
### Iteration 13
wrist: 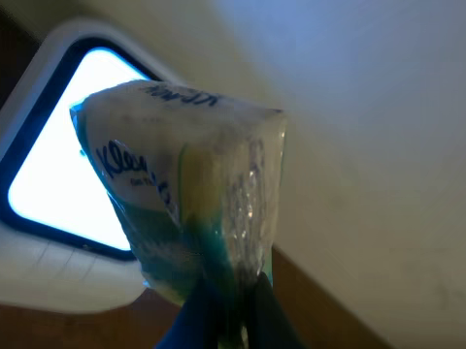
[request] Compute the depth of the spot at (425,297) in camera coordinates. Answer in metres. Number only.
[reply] 0.370

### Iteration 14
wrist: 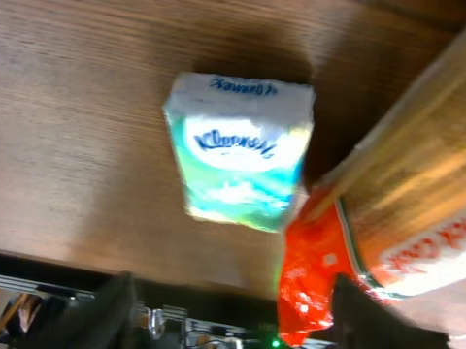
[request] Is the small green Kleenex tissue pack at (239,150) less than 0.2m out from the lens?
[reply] yes
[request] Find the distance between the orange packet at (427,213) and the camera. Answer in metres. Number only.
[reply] 0.096
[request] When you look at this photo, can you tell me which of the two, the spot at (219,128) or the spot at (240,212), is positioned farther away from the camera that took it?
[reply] spot at (240,212)
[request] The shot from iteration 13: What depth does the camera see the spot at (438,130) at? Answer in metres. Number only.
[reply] 0.187
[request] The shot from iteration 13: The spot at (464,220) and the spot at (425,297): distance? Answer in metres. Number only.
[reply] 0.172
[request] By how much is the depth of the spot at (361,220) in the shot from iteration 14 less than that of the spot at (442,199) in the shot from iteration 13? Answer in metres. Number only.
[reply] 0.118
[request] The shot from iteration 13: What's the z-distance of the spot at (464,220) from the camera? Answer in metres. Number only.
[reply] 0.245
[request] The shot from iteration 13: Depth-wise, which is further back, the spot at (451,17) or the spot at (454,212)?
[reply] spot at (454,212)
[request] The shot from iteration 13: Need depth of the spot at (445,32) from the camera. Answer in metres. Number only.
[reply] 0.145
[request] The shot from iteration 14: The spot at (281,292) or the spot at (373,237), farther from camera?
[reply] spot at (281,292)
